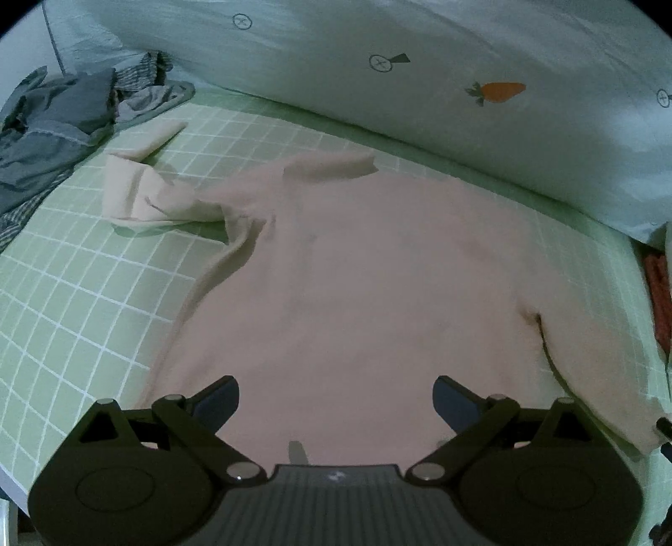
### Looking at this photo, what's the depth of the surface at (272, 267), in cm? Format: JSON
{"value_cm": 28.7}

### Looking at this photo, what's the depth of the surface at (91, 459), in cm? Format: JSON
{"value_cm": 5.0}

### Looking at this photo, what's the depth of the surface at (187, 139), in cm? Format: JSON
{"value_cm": 38.1}

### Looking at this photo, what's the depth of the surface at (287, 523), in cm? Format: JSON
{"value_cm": 4.4}

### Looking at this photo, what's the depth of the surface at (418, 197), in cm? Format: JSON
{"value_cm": 35.9}

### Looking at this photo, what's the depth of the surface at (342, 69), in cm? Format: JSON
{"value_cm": 31.2}

